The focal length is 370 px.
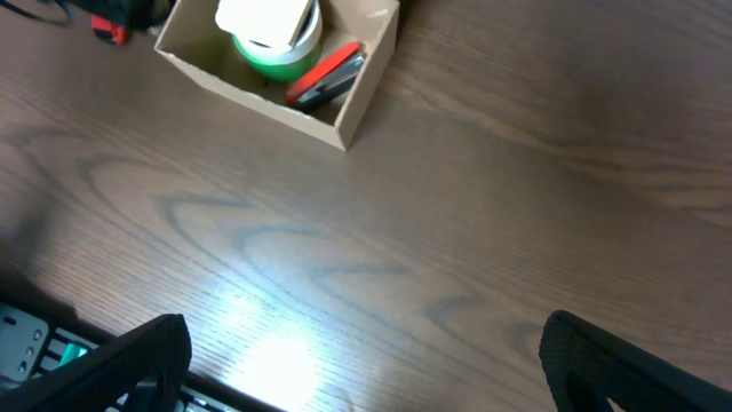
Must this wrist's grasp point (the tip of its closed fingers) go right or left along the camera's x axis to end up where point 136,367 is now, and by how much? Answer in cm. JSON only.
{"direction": "left", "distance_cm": 4.6}

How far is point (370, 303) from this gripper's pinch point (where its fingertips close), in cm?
33.3

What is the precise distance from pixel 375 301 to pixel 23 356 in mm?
383

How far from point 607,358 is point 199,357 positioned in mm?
446

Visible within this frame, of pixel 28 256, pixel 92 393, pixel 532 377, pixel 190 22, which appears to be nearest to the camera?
pixel 92 393

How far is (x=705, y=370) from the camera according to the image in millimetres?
399

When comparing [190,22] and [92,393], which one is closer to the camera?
[92,393]

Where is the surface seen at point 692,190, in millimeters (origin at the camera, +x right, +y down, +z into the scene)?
(370, -16, 413)

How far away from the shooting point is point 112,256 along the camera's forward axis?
433mm

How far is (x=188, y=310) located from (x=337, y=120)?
0.28 metres

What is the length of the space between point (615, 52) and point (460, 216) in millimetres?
265

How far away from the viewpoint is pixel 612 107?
1.386 ft

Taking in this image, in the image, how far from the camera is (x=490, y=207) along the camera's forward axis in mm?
420

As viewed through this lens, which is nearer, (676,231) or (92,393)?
(92,393)

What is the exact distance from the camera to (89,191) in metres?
0.44

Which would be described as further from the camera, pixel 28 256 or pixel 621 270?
pixel 28 256

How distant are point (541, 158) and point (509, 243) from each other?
0.10 meters

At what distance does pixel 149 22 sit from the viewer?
36.1cm

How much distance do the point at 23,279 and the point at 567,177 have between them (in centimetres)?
64.6

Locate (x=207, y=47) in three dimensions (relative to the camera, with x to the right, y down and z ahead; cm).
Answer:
(-17.1, -17.3, 40.7)

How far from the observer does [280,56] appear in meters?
0.36

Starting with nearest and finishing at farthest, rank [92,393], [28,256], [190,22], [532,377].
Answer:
[92,393] < [190,22] < [532,377] < [28,256]

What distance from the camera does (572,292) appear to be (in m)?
0.41

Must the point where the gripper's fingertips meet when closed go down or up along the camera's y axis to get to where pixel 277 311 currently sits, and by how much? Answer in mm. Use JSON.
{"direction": "down", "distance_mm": 87}

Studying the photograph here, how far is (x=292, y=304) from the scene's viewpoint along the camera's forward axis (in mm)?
421

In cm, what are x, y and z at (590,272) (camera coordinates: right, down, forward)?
(25.4, 7.6, 41.1)

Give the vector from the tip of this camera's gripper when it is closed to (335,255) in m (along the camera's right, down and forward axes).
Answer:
(-0.031, 0.024, 0.328)
